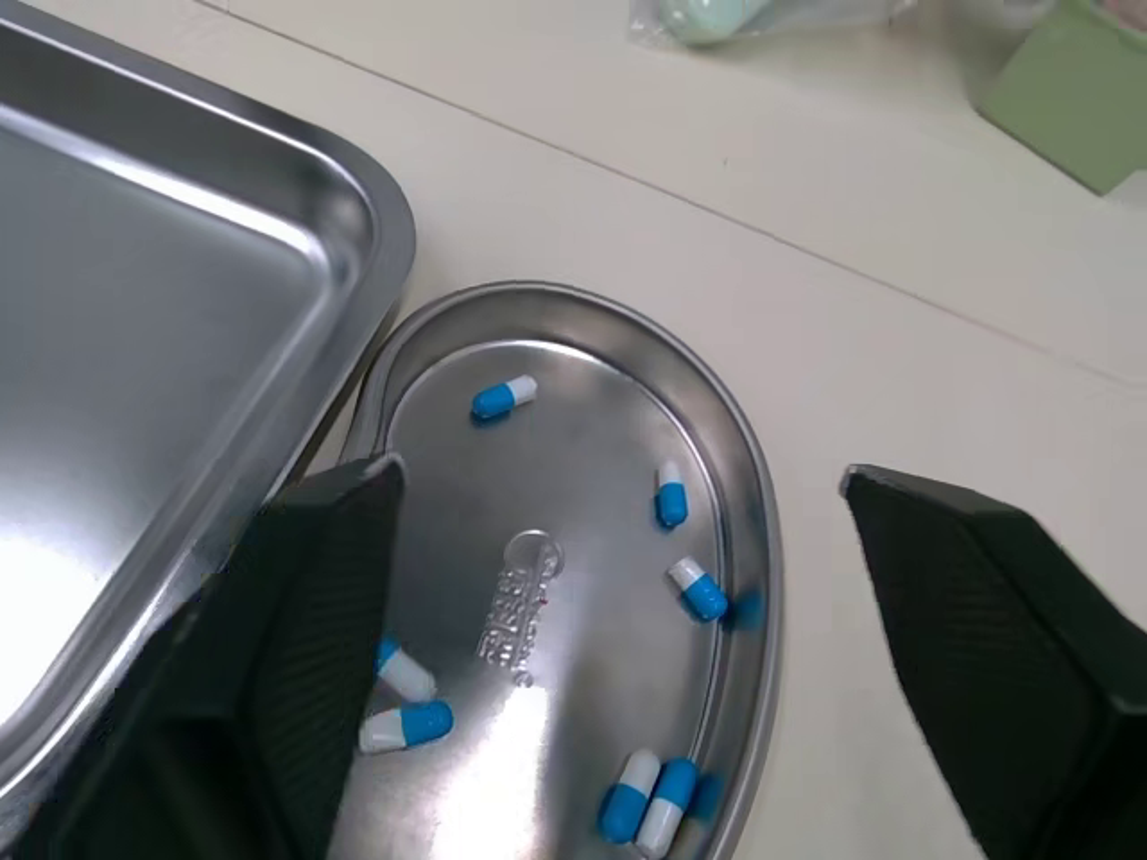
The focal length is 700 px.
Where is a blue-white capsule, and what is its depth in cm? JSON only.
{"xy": [703, 592], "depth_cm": 18.3}
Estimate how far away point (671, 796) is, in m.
0.152
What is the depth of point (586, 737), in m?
0.165
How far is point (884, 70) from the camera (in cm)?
38.4
